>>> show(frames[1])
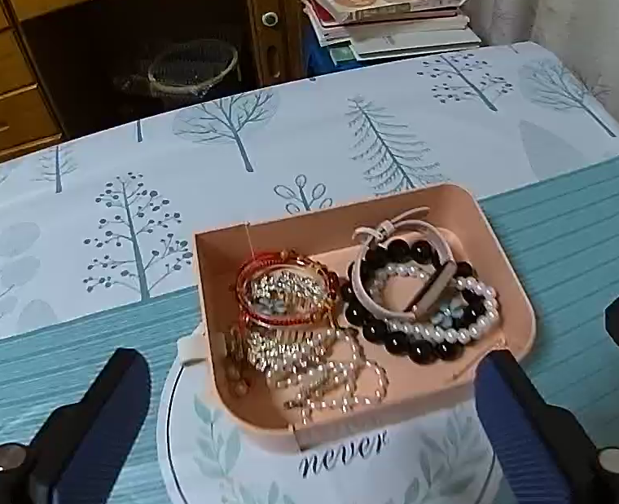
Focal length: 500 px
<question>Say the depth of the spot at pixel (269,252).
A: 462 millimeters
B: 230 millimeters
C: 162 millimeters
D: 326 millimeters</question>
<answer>D</answer>
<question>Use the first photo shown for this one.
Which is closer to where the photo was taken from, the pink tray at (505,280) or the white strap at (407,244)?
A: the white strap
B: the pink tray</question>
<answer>B</answer>
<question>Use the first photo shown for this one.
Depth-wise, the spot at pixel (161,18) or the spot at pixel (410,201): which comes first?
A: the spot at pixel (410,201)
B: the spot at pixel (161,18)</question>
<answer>A</answer>
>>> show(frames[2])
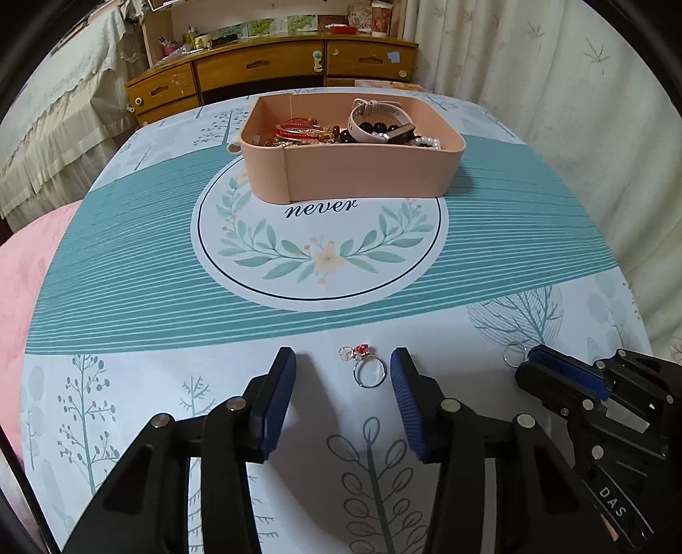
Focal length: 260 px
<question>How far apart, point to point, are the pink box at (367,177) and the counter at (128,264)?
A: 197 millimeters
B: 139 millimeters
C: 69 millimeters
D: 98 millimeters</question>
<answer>A</answer>
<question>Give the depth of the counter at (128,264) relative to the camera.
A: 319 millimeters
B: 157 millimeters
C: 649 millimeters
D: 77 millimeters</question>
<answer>B</answer>
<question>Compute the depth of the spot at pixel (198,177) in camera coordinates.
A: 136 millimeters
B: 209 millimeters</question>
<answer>B</answer>
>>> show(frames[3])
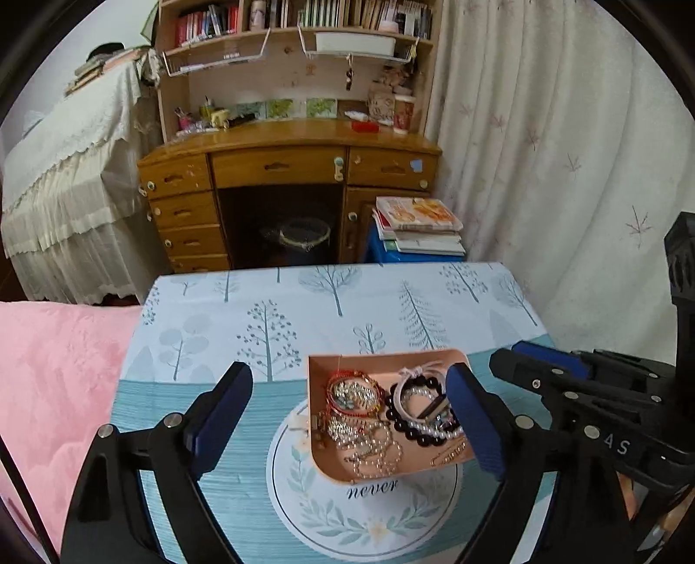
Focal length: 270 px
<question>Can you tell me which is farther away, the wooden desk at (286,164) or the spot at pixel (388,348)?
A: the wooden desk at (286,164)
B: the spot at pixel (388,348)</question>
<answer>A</answer>
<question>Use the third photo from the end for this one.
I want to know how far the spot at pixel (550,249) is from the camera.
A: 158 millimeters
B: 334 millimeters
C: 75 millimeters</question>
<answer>B</answer>
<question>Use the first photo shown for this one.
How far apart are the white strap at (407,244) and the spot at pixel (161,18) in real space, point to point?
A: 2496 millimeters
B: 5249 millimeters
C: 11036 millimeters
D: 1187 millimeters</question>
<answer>D</answer>
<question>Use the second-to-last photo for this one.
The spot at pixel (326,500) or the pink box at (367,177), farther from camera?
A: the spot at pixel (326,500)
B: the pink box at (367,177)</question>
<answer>B</answer>
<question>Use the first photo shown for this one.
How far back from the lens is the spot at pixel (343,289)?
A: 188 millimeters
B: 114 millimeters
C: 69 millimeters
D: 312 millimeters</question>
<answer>D</answer>
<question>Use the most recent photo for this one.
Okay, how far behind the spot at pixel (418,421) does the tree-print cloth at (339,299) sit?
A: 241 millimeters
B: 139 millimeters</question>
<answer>B</answer>
